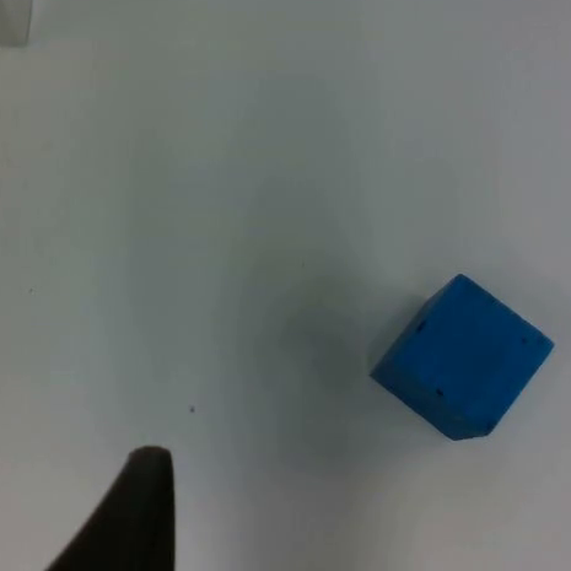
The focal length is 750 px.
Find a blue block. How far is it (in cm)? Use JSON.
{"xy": [464, 356], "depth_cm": 30.8}
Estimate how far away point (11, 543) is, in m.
0.34
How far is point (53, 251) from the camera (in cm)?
37.7
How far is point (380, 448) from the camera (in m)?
0.35
